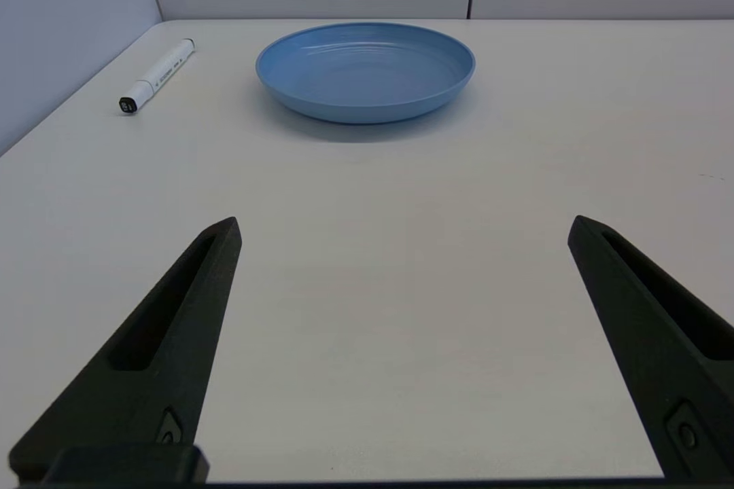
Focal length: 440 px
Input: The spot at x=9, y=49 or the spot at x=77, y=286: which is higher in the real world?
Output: spot at x=9, y=49
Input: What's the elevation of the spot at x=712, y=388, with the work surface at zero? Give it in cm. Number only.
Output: 11.6
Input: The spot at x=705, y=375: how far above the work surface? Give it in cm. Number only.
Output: 11.6
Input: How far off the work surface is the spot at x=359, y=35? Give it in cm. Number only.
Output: 2.3
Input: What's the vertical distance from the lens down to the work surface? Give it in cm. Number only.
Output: 18.0
